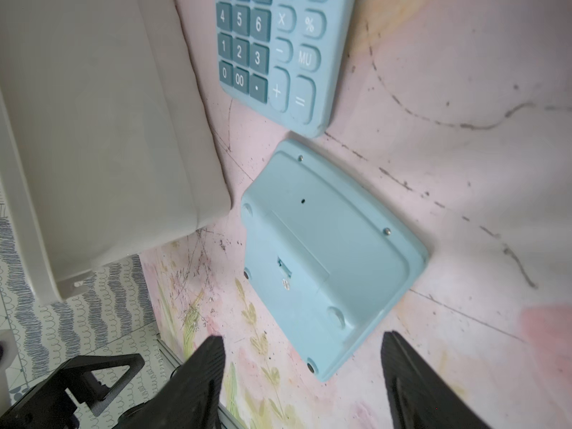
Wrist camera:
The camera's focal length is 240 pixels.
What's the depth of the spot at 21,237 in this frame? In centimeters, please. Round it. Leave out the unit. 13
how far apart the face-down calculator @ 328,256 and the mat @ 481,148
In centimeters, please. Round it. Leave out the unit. 9
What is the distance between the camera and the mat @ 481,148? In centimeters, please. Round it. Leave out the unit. 10
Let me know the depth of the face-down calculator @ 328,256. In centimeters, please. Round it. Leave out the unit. 14
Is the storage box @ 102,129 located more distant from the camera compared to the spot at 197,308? no
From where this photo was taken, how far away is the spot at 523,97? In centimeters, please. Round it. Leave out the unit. 8
